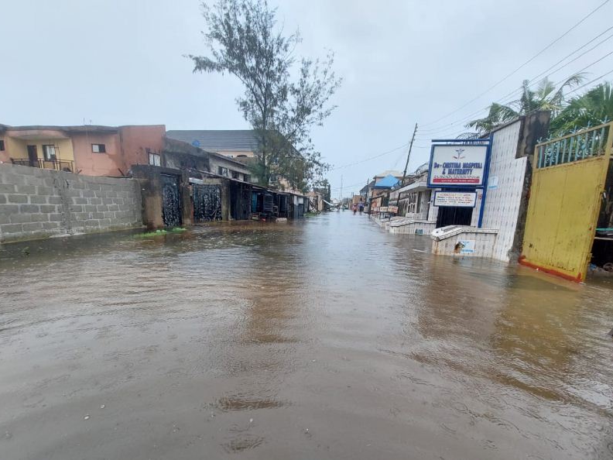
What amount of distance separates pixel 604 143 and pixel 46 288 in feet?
32.6

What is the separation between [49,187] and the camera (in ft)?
27.3

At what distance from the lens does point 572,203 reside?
5527 millimetres

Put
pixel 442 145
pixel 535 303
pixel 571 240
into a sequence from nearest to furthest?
pixel 535 303
pixel 571 240
pixel 442 145

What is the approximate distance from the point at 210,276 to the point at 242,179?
86.5ft

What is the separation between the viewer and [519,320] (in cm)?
343

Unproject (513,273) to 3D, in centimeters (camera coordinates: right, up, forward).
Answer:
(471, -99, 603)

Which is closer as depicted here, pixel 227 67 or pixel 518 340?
pixel 518 340

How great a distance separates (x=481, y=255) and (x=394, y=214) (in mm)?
18208

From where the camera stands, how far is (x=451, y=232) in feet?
26.0

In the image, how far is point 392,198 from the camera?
27740 millimetres

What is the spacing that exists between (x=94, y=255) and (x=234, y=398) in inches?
248

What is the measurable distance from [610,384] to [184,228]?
1341cm

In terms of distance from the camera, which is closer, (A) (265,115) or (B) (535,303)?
(B) (535,303)

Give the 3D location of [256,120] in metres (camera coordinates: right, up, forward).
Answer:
(-4.20, 9.25, 22.49)

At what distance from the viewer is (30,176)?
25.4 feet

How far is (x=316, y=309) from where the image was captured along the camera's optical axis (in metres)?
3.54

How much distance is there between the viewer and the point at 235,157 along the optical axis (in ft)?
111

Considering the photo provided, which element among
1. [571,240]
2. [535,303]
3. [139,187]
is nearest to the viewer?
[535,303]

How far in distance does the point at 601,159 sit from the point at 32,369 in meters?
8.58

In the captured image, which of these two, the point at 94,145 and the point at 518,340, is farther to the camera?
the point at 94,145

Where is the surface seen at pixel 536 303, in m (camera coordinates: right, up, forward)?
(3.56, -1.13, 4.10)

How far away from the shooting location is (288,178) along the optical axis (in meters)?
25.2
